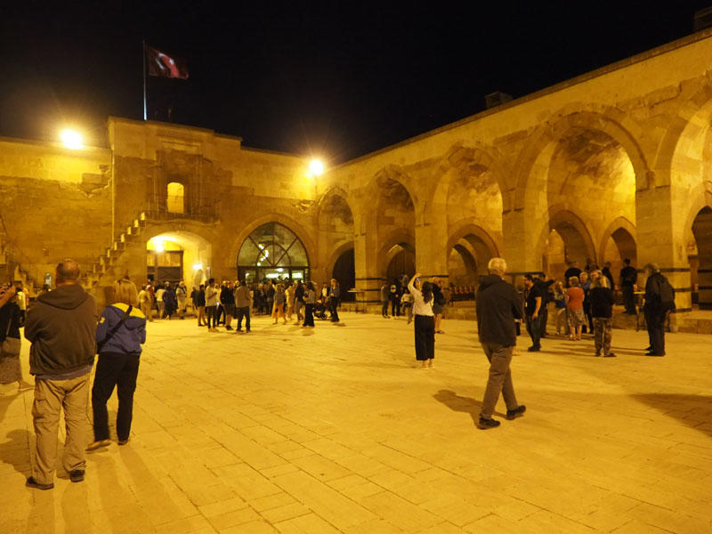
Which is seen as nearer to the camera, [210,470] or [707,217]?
[210,470]

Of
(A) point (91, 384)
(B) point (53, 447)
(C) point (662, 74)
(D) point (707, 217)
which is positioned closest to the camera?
(B) point (53, 447)

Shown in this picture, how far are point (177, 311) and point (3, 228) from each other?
6.54m

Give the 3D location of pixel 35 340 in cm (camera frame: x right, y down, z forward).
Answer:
(-230, 53, 344)

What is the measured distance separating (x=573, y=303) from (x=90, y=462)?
891 centimetres

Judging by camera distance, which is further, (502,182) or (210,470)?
(502,182)

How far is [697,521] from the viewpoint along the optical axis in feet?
8.68

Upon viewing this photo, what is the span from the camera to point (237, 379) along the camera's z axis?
675cm

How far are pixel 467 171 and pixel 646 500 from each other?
15.4m

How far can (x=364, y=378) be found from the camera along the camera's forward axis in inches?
260

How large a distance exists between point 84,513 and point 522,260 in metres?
13.2

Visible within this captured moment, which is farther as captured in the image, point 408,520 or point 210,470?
point 210,470

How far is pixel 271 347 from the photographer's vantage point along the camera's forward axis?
9.91 meters

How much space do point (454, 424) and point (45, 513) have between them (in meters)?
3.21

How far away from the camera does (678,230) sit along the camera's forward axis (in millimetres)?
11250

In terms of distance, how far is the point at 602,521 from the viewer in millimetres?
2662

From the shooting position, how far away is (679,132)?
10906 millimetres

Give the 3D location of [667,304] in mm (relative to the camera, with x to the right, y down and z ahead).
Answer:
(5247, 636, 8070)

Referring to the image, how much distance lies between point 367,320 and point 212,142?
35.0 feet

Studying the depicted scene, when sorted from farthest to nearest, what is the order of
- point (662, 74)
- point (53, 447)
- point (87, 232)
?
1. point (87, 232)
2. point (662, 74)
3. point (53, 447)

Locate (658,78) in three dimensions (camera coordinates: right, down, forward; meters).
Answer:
(7.12, -4.43, 11.30)

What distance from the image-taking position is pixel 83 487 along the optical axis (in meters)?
3.29

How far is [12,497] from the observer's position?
3109 millimetres
